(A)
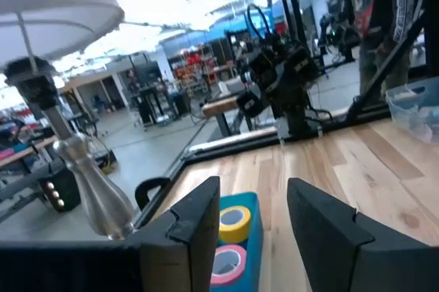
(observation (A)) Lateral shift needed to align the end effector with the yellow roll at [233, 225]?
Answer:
left: 0.4 inches
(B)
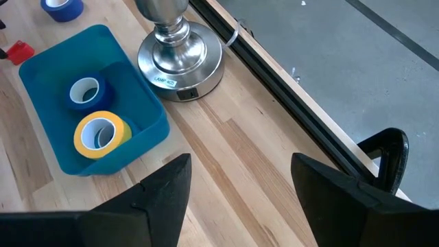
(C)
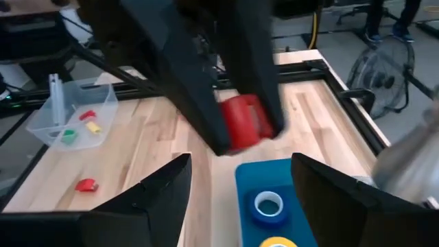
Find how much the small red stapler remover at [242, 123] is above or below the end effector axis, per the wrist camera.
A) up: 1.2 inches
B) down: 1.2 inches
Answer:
A)
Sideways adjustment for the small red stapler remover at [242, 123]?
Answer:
left: 0.2 inches
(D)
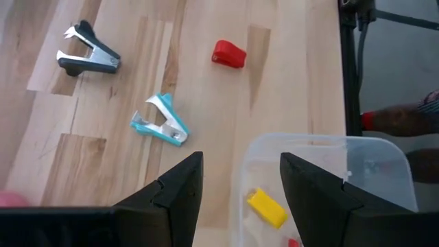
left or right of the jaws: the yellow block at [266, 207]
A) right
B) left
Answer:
A)
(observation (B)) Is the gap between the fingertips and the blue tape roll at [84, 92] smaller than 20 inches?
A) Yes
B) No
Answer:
A)
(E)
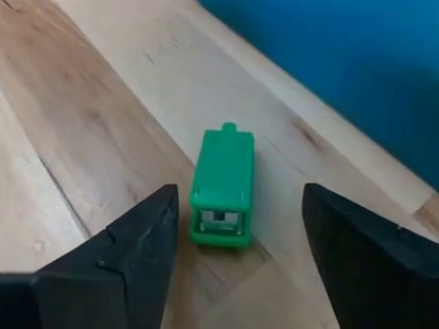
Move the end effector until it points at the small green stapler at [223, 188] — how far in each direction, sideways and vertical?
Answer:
left: 0.3 inches / up: 0.2 inches
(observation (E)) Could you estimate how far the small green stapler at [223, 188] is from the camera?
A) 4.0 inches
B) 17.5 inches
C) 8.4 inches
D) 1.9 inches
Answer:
A)
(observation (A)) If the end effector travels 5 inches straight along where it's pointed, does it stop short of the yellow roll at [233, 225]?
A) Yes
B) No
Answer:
A)
